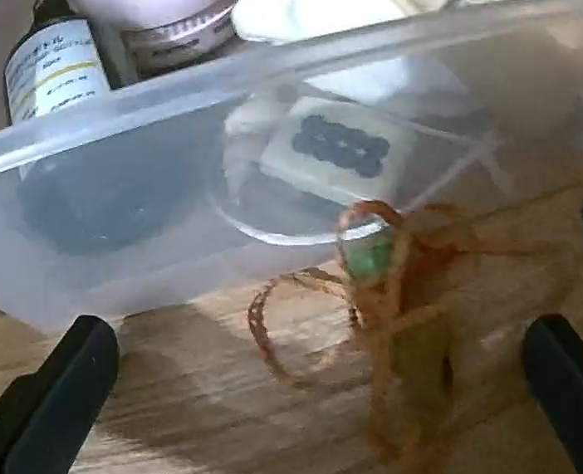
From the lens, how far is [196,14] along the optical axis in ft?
0.460

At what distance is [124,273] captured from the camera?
0.343 feet

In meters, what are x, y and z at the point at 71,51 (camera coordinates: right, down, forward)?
(-0.055, -0.044, 0.111)

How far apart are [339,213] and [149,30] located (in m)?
0.085

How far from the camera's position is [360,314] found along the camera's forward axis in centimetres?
11.7

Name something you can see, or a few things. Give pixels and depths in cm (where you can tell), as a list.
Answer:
- clear plastic bin (123, 132)
- small dark bottle (51, 65): 10.9 cm

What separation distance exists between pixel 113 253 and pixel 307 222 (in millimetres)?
40

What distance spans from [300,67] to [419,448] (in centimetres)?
8.6

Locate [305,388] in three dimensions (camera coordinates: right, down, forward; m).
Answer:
(0.003, 0.035, 0.115)

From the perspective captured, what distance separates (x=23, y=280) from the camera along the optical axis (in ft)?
0.315

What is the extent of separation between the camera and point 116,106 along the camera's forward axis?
0.060 metres

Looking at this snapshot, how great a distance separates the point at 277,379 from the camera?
116 mm

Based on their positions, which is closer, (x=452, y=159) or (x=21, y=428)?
(x=21, y=428)

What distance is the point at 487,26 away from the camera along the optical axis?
6.3cm

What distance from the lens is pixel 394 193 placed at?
105mm

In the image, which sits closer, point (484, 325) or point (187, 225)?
point (187, 225)

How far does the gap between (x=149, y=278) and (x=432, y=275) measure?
6.8cm

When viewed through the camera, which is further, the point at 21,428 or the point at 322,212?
the point at 322,212
